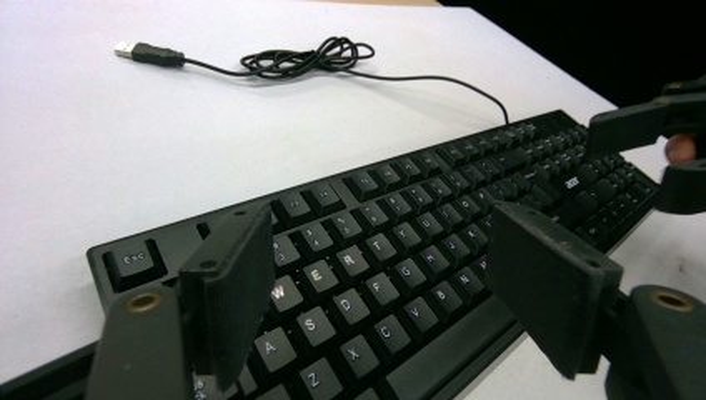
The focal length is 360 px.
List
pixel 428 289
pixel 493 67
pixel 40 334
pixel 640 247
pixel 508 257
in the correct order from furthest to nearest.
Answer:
pixel 493 67 → pixel 640 247 → pixel 428 289 → pixel 40 334 → pixel 508 257

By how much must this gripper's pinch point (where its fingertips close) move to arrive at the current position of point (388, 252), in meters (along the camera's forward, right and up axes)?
(0.072, 0.009, -0.019)

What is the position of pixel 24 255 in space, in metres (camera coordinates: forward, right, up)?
(0.155, -0.142, -0.024)

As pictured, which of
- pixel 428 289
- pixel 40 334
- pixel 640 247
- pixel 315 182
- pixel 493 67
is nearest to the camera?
pixel 40 334

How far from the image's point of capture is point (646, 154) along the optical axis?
0.418m

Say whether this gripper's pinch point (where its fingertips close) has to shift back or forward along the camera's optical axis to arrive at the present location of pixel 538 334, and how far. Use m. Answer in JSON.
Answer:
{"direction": "back", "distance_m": 0.031}

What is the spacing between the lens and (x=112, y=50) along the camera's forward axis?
0.873 ft

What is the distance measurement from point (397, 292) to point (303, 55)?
231 millimetres

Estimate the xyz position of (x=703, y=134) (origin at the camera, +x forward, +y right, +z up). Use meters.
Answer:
(0.197, 0.193, 0.036)

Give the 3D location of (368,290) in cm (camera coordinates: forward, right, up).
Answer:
(16.9, 0.7, -4.2)

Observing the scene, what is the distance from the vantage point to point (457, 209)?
22.8 centimetres

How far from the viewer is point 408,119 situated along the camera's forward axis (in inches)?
12.63

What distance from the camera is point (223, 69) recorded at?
27.8cm

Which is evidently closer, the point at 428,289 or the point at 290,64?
the point at 428,289

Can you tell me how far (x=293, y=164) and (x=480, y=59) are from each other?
1.140 feet

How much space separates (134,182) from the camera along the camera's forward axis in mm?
196

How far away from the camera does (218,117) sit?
0.251 meters

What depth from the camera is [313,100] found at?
299mm

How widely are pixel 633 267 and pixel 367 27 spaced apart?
363mm

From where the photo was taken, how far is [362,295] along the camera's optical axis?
6.73 inches

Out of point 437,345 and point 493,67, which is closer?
point 437,345

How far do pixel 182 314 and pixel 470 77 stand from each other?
0.429 m

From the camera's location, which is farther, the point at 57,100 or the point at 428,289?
the point at 57,100

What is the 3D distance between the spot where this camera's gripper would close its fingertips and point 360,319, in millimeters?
63

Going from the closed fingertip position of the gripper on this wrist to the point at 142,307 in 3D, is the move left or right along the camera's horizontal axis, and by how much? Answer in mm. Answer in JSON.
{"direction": "left", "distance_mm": 47}

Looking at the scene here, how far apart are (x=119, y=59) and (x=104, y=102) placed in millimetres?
54

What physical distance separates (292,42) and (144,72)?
145 millimetres
